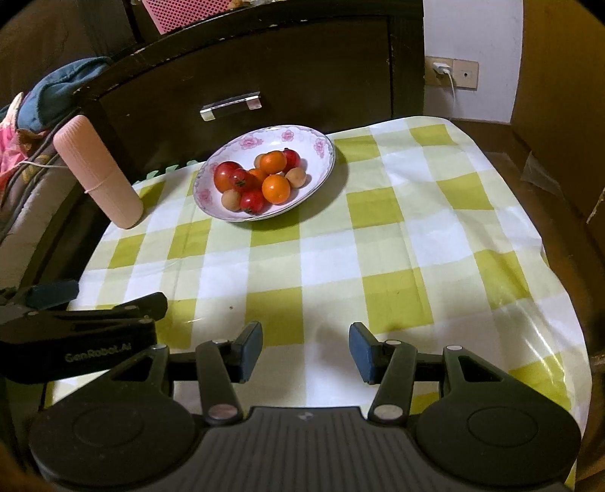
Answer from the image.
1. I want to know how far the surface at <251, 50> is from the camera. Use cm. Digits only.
29.2
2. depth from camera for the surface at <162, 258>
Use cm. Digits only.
32.9
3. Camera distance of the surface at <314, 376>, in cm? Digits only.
22.0
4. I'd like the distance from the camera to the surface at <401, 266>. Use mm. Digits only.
259
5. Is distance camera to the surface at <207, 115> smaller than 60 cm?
Yep.
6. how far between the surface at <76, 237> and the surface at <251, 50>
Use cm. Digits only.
40.8
